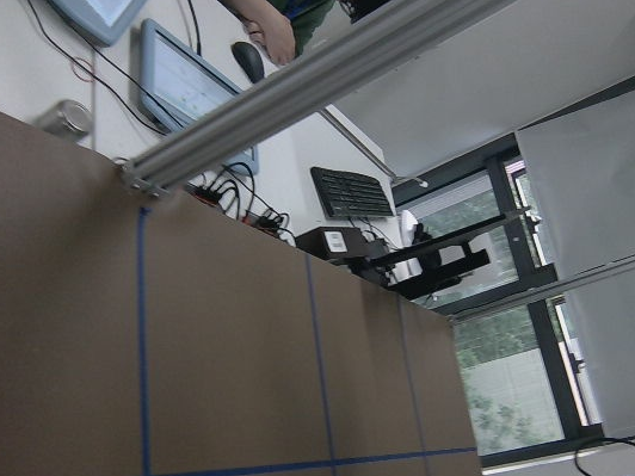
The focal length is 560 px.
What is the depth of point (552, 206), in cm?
307.1
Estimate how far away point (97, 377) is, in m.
0.59
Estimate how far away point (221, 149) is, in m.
0.69
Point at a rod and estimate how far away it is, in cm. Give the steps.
Location: (412, 24)
Edge pixels: (303, 57), (329, 102)
Size in the image = √((329 − 303)² + (102 − 57)²) = 52 px
Physical size ≈ 5.6 cm
Distance from the camera = focal length × physical size ÷ size in the image = 560 × 5.6 ÷ 52 = 60.3 cm
